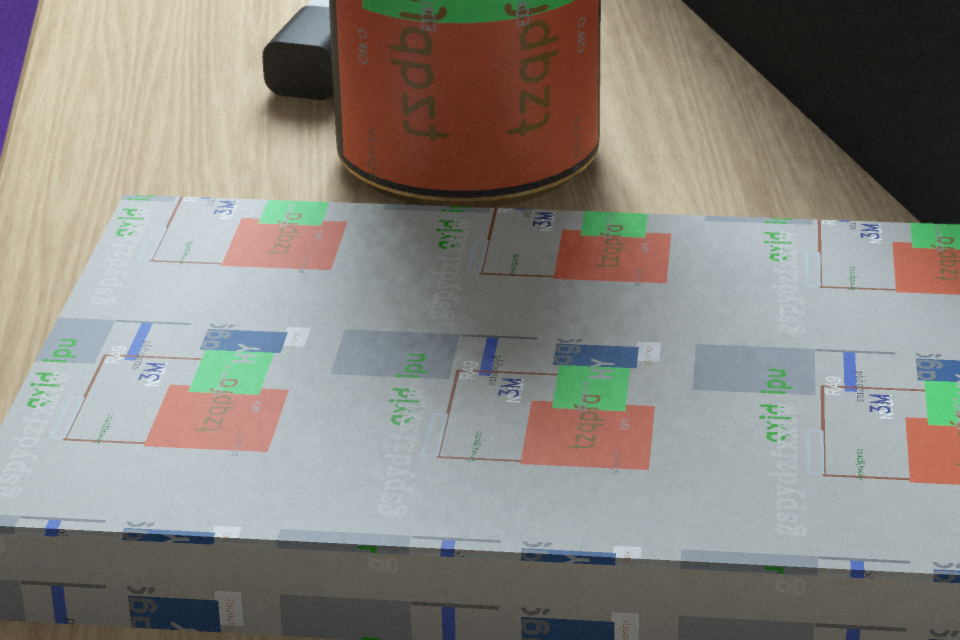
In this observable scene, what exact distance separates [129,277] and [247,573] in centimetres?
10.4

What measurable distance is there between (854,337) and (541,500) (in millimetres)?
86

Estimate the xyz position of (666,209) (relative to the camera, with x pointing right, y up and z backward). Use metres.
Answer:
(0.045, 0.027, -0.582)

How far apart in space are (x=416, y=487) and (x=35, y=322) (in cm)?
13.4

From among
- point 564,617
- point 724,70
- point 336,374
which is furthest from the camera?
point 724,70

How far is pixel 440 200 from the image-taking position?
579mm

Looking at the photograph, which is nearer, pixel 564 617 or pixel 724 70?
pixel 564 617

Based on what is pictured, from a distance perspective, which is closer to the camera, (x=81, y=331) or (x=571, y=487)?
(x=571, y=487)

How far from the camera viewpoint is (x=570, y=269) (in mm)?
514

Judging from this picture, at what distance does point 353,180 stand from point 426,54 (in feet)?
0.164

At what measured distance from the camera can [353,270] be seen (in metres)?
0.515

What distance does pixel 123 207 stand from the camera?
1.780 feet

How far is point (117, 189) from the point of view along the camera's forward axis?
0.596m

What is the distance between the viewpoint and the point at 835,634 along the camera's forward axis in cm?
42.4

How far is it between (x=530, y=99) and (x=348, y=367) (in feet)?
0.376

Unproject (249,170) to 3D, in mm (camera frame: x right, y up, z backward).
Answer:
(-58, 37, -604)

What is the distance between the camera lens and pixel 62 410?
468 mm

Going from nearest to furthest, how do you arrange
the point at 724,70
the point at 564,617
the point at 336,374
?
the point at 564,617 < the point at 336,374 < the point at 724,70

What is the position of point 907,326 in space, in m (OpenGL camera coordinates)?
(0.087, -0.001, -0.490)

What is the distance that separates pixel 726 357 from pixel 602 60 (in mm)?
195

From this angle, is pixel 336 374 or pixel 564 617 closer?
pixel 564 617

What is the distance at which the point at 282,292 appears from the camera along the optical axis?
50.7 centimetres

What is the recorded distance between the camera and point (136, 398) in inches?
18.55
